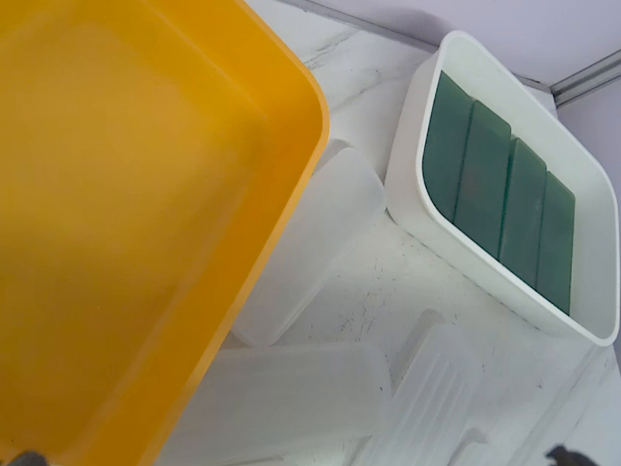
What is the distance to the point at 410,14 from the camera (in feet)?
2.044

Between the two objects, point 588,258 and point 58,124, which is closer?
point 58,124

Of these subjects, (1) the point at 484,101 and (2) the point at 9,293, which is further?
(1) the point at 484,101

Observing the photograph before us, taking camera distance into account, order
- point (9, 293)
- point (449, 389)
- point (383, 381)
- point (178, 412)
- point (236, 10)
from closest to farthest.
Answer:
point (178, 412)
point (9, 293)
point (236, 10)
point (383, 381)
point (449, 389)

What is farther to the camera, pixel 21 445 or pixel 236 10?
pixel 236 10

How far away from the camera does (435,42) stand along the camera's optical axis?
68.9 centimetres

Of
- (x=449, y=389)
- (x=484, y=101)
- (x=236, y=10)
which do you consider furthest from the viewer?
(x=484, y=101)

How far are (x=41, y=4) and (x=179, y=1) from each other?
0.107 meters

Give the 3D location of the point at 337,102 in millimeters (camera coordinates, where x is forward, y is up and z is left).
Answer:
(537, 135, -28)

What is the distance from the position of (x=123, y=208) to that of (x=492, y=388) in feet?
1.421

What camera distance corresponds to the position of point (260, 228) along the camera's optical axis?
38.3cm

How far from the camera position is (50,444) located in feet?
1.062

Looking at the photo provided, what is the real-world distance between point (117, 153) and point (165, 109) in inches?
2.27

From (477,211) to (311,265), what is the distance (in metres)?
0.229

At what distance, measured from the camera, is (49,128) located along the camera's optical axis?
0.365m

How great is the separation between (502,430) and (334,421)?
232mm

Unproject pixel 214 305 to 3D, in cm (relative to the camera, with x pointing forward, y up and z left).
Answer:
(35.4, -4.6, 6.8)

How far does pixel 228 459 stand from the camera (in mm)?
387

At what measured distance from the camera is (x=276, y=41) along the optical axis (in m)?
0.423

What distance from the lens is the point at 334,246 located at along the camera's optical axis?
48.7 cm

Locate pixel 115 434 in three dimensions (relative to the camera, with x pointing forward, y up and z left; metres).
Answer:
(0.322, -0.117, 0.123)

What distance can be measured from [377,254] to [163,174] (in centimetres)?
23.0

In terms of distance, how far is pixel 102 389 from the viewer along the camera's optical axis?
348 mm
